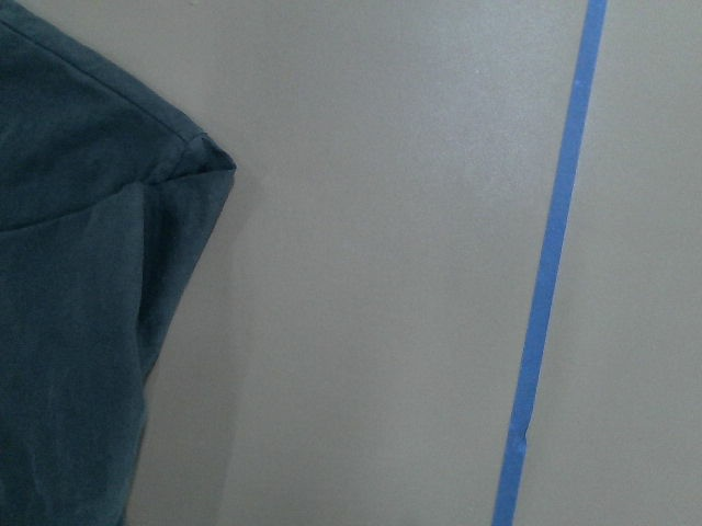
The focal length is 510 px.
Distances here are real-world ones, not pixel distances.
Pixel 257,281 and pixel 512,272 are 13.3cm apart.
The distance from the camera to pixel 512,272 is 26.2cm.
The z-distance from the camera to pixel 257,281 is 26.5cm.
Pixel 126,56 is at a depth of 28.3cm.
